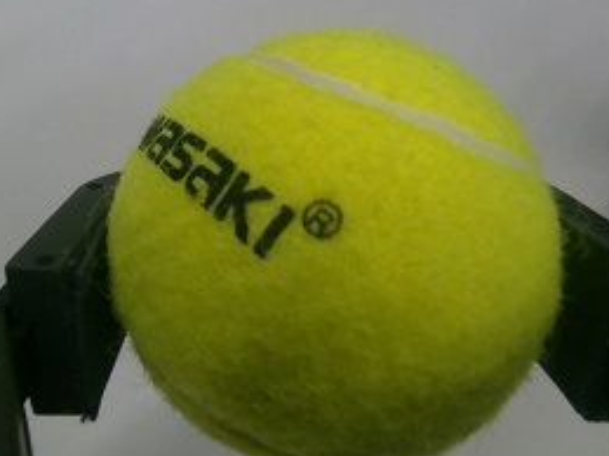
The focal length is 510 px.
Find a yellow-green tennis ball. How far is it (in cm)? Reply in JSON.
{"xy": [337, 226], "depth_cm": 4.3}
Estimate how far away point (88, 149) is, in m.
0.241
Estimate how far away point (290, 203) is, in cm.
4.4
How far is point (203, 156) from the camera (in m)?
0.049
